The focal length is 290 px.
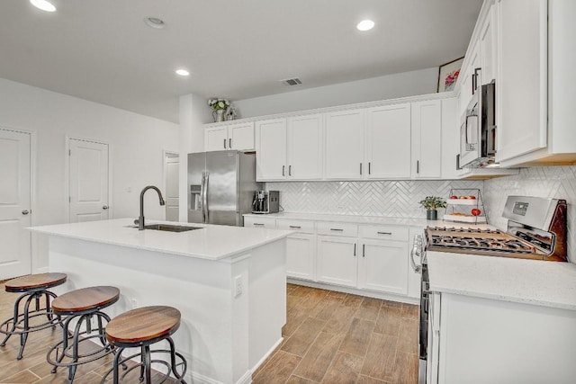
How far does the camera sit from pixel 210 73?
143 inches

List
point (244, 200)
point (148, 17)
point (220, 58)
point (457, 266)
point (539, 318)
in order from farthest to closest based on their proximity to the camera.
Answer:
1. point (244, 200)
2. point (220, 58)
3. point (148, 17)
4. point (457, 266)
5. point (539, 318)

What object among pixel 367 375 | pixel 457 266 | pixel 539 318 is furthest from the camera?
pixel 367 375

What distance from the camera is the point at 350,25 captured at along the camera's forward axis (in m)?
2.59

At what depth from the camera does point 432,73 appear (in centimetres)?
351

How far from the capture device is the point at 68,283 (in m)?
2.48

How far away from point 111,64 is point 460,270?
13.2ft

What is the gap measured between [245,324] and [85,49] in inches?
128

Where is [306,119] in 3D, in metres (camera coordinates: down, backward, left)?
(-0.98, -3.84, -0.25)

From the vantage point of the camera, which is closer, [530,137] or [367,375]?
[530,137]

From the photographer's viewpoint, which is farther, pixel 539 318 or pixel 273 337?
pixel 273 337

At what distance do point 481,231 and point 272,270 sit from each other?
1685 millimetres

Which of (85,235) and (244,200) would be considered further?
(244,200)

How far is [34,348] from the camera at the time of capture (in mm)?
2219

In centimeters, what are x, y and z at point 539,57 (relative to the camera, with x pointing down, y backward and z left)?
(-46, -97, -85)

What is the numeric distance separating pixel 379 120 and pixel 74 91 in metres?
4.47

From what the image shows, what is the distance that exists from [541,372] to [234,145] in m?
3.98

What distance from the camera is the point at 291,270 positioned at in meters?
3.65

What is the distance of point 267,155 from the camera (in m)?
4.11

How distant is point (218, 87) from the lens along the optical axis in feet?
13.6

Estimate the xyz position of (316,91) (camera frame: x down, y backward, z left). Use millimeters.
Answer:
(-1479, -4188, -416)

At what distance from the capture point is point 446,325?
113cm

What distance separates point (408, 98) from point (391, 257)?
181cm
